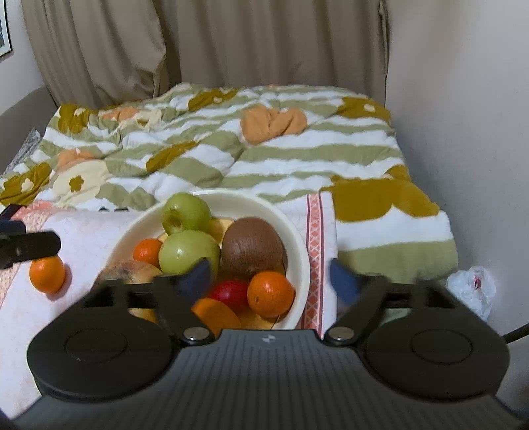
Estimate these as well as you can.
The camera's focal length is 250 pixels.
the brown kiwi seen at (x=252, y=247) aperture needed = 5.2 centimeters
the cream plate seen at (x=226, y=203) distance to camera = 26.4 centimeters
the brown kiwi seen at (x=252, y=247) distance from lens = 19.9 centimeters
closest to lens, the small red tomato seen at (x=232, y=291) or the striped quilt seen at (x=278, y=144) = the small red tomato
